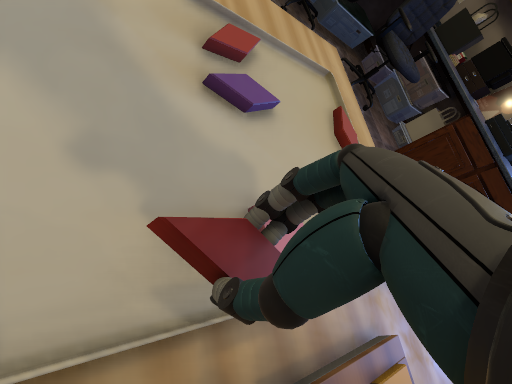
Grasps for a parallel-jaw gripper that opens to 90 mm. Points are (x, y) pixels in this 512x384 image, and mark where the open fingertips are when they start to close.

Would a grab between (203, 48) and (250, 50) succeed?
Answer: No

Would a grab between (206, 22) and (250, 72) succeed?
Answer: Yes

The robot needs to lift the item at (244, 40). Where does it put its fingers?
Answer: [[212, 25], [250, 66]]

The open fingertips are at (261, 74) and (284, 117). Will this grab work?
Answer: No

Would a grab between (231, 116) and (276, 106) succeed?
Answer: No

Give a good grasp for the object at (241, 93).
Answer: [[230, 72], [255, 120]]

